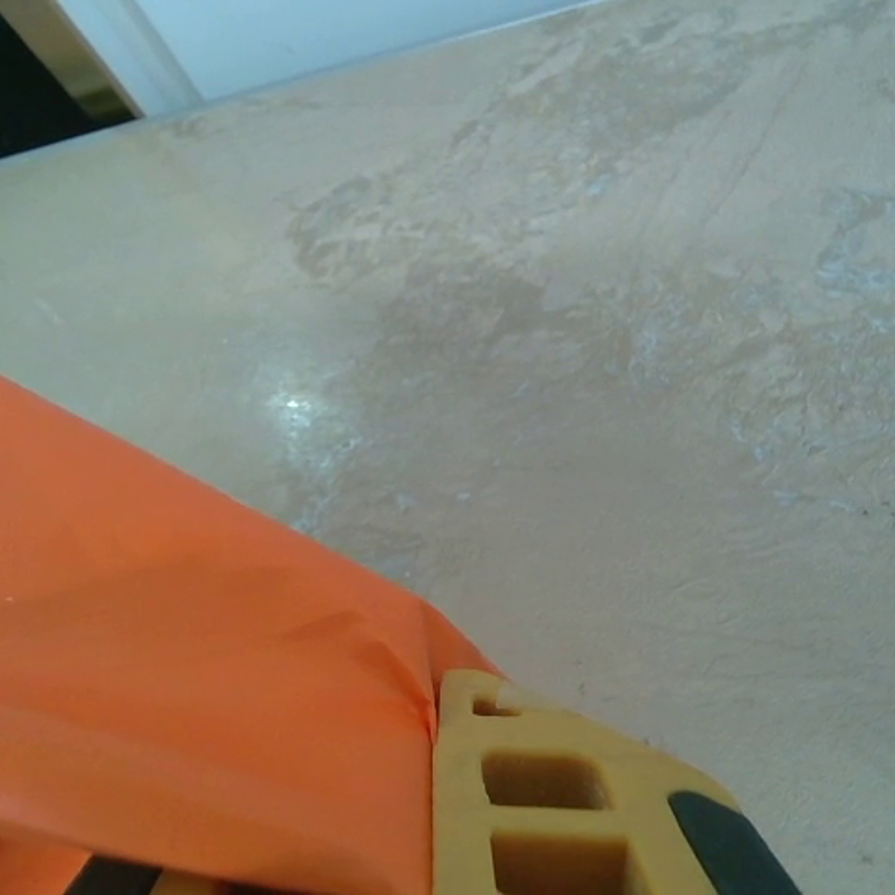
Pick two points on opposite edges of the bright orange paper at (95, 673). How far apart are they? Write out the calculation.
Actual size ≈ 3.8 cm
Edges: (11, 836), (195, 482)
Size in pixels = √((195 - 11)² + (836 - 482)²) = 399 px
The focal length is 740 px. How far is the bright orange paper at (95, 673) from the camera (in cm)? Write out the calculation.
Distance = focal length · actual size / size in pixels = 740 · 3.8 / 399 = 7.0 cm
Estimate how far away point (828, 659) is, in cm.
21.6
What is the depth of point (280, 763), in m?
0.07
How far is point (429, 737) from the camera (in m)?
0.07
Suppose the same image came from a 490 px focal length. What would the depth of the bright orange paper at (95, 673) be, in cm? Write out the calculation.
Distance = focal length · actual size / size in pixels = 490 · 3.8 / 399 = 4.7 cm
